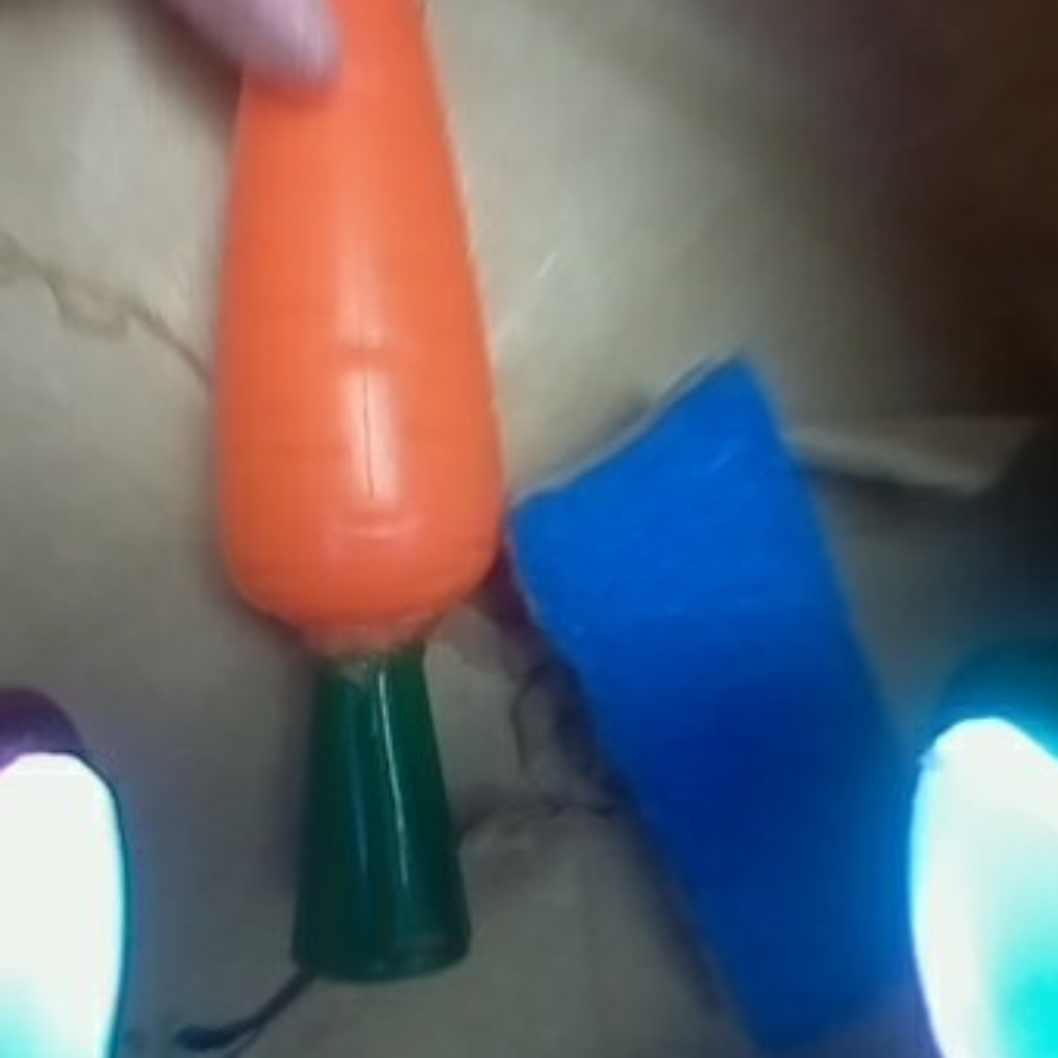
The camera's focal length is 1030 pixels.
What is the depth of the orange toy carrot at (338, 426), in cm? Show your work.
Actual size: about 2.9 cm
Endpoints: (216, 426), (496, 426)
Apparent size = 496 - 216 = 280 px
Distance from the camera = focal length * actual size / apparent size = 1030 * 2.9 / 280 = 10.7 cm
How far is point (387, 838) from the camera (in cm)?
10.3
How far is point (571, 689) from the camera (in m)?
0.12
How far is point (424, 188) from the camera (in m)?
0.11
